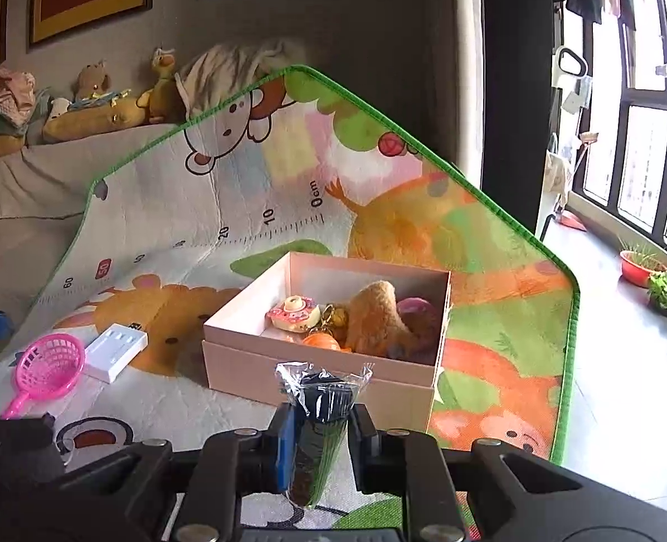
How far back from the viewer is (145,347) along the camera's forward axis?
1.379 ft

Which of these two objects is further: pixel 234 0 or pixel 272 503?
pixel 234 0

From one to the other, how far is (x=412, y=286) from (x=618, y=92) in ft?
10.630

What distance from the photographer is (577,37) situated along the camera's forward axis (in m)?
2.747

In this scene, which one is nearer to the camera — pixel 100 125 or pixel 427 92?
pixel 427 92

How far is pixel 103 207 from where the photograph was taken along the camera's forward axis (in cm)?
86.1

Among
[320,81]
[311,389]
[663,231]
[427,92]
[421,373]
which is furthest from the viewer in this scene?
[663,231]

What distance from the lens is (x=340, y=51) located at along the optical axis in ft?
4.289

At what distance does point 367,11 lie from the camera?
1253mm

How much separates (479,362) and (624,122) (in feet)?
10.462

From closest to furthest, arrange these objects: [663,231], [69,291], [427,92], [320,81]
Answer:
1. [320,81]
2. [69,291]
3. [427,92]
4. [663,231]

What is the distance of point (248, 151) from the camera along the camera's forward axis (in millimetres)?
741

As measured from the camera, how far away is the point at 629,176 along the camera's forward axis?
2.520m

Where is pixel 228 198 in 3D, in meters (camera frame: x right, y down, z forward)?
(-0.199, -0.141, 0.775)

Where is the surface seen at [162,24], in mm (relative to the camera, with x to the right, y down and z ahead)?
(-644, -983, 1321)

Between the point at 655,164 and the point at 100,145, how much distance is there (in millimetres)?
3185

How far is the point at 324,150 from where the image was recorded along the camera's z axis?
675 mm

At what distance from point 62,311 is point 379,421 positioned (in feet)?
2.419

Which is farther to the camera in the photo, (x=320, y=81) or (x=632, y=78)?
(x=632, y=78)

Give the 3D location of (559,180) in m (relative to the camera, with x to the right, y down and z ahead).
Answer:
(0.868, -0.366, 1.418)

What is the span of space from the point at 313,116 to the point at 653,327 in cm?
185.4

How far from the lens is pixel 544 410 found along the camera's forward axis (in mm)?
331

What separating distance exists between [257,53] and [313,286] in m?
0.942
